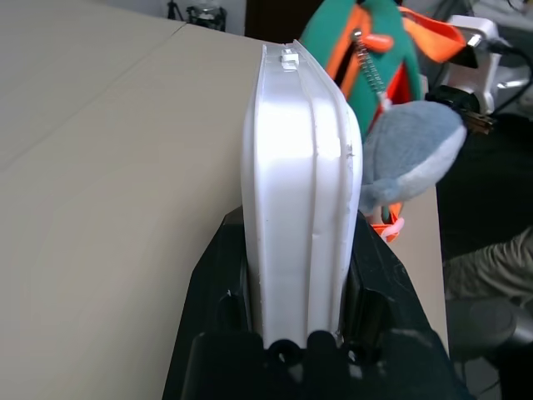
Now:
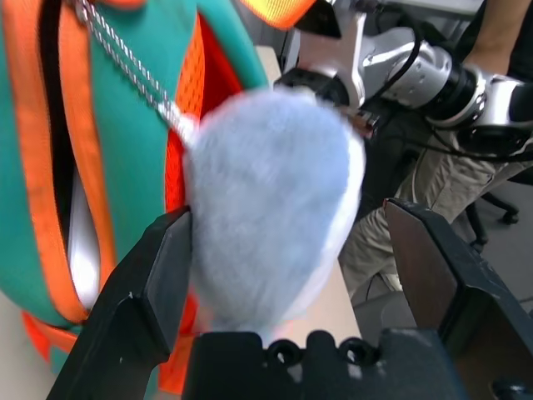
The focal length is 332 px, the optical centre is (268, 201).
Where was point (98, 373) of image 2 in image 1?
on the gripper
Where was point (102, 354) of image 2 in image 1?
on the gripper
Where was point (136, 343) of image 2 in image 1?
on the gripper
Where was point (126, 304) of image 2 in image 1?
on the gripper
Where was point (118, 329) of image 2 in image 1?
on the gripper
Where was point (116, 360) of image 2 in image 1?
on the gripper
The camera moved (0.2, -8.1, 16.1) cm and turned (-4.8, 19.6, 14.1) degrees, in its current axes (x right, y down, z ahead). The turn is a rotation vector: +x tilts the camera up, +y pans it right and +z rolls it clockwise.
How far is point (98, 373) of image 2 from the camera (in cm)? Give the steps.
Match in image 1: it moves with the camera, so can't triangulate
Depth by eye ≈ 6.5 cm
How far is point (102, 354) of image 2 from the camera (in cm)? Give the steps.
Match in image 1: it moves with the camera, so can't triangulate
Depth by eye ≈ 6.6 cm
